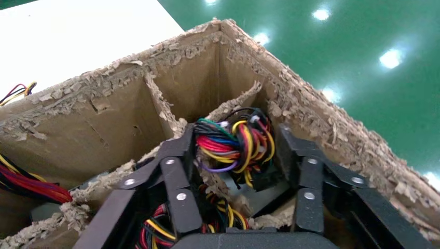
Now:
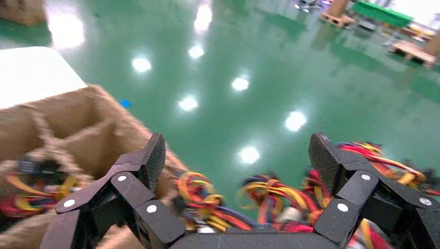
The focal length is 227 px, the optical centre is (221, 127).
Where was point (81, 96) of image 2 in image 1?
[203, 41]
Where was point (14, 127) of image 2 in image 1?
[119, 97]
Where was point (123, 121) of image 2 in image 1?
[285, 87]
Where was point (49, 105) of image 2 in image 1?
[159, 58]
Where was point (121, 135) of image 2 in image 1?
[276, 111]
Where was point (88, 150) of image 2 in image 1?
hidden
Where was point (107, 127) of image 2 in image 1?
[251, 97]
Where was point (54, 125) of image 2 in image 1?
[167, 91]
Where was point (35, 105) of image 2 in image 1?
[142, 61]
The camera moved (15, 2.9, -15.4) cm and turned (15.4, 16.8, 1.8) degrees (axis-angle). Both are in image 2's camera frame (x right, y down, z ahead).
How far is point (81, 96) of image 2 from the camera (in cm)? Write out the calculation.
In image 1: (203, 41)
Lens distortion: small
Without the rotation = (203, 41) rotated by (-15.4, -16.8, -1.8) degrees = (134, 104)
Parallax in x = 134 - 81 = 53 px
Pixels from centre = 134 - 221 = -87 px
Depth = (focal length × move right - pixels from centre × move ahead) / parallax = (227 × 15 - (-87) × (-15.4)) / 53 = (3405 - 1339.8) / 53 = 2065.2 / 53 = 39.0 cm
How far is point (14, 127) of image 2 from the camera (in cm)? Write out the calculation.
In image 1: (119, 97)
Lens distortion: small
Without the rotation = (119, 97) rotated by (-15.4, -16.8, -1.8) degrees = (23, 164)
Parallax in y = 164 - 127 = 37 px
Pixels from centre = 164 - 127 = 37 px
Depth = (focal length × move down - pixels from centre × move ahead) / parallax = (227 × 2.9 - 37 × (-15.4)) / 37 = (658.3 - (-569.8)) / 37 = 1228.1 / 37 = 33.2 cm
